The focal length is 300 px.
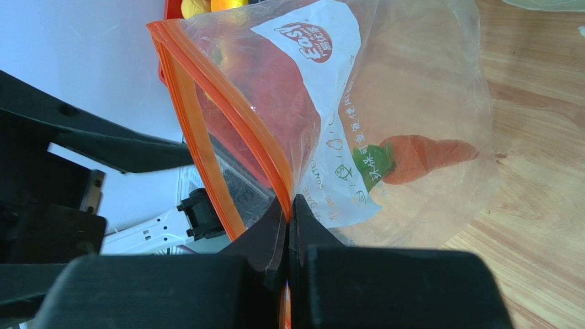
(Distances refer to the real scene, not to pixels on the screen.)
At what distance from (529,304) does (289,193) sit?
351 mm

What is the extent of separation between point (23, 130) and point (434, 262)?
203 mm

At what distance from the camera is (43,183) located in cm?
17.1

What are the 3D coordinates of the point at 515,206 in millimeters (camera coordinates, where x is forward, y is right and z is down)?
(304, 236, 45)

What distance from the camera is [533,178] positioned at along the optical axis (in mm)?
290

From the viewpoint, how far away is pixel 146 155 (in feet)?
0.61

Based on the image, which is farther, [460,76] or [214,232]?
[214,232]

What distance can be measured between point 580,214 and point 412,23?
25.7 cm

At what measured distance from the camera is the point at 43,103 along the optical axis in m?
0.16

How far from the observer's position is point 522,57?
28.0 cm

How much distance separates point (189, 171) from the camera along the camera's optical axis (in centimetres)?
80.1

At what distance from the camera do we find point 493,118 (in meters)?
0.30

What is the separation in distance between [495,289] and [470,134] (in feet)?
1.12

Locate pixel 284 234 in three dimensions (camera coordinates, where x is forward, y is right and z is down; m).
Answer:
(0.094, -0.001, 0.023)

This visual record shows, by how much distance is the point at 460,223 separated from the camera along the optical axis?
34.4 centimetres

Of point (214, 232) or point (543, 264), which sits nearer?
point (543, 264)

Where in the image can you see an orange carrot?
(419, 156)

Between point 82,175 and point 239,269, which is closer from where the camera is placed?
point 239,269
